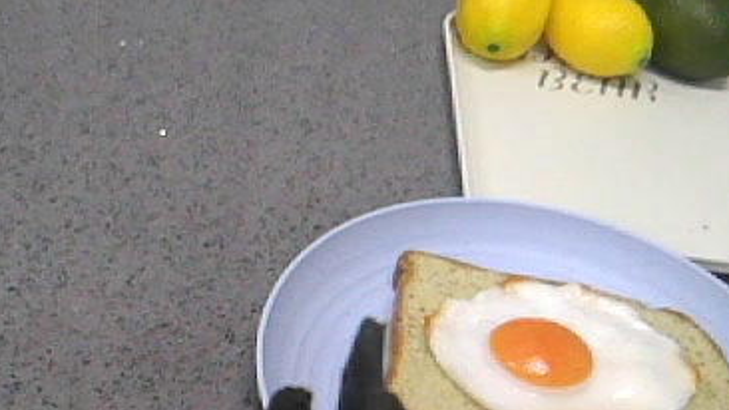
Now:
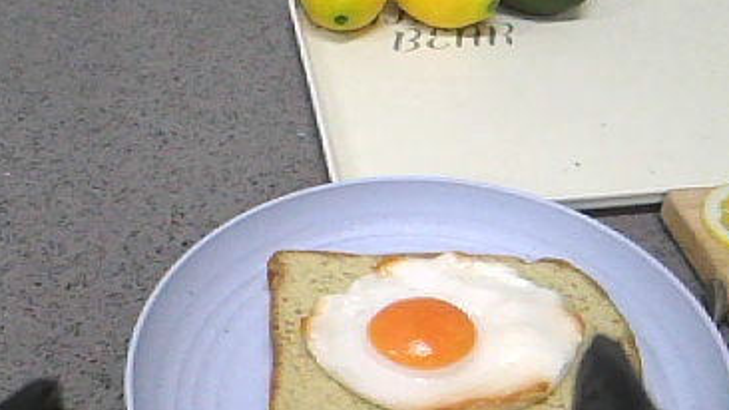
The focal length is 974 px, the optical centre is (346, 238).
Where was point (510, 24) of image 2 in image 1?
[655, 83]
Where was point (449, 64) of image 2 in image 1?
[589, 109]
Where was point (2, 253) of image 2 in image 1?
[150, 203]
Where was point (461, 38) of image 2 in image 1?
[605, 87]
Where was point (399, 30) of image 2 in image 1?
[545, 69]
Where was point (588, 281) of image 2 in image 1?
[706, 338]
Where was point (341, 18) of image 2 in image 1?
[493, 47]
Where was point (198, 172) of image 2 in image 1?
[337, 164]
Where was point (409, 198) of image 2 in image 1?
[540, 225]
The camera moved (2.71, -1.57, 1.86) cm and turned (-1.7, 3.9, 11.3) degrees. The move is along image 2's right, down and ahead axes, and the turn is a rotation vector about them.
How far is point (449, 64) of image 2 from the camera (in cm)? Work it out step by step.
Match in image 1: (589, 109)
Lens distortion: small
With the camera's turn undone = (589, 109) rotated by (1.7, -3.9, -11.3) degrees = (489, 43)
Shift in x = 489 − 449 = 40 px
Pixels from centre = 489 − 346 = 143 px
Depth = (focal length × move right − pixels from centre × move ahead) / shift = (974 × 2.71 − 143 × 1.86) / 40 = (2639.54 − 265.98) / 40 = 2373.56 / 40 = 59.3 cm
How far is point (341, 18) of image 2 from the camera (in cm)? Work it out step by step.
Match in image 1: (493, 47)
Lens distortion: small
With the camera's turn undone = (493, 47) rotated by (1.7, -3.9, -11.3) degrees = (384, 0)
Shift in x = 384 − 341 = 43 px
Pixels from centre = 384 − 346 = 38 px
Depth = (focal length × move right − pixels from centre × move ahead) / shift = (974 × 2.71 − 38 × 1.86) / 43 = (2639.54 − 70.68) / 43 = 2568.86 / 43 = 59.7 cm
